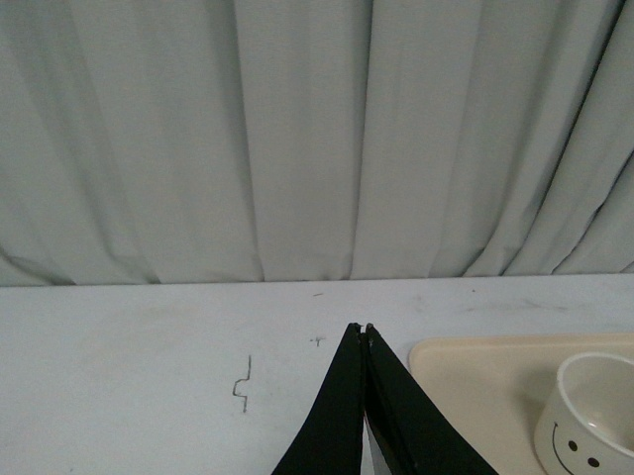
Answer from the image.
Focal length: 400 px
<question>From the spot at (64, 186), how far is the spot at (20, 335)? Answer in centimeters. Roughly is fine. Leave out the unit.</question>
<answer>20</answer>
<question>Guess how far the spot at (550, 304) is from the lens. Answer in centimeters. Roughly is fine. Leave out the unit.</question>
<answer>51</answer>
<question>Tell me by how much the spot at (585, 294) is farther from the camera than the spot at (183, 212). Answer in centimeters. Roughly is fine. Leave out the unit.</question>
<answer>7</answer>
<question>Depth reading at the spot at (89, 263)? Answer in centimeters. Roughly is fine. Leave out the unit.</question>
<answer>51</answer>
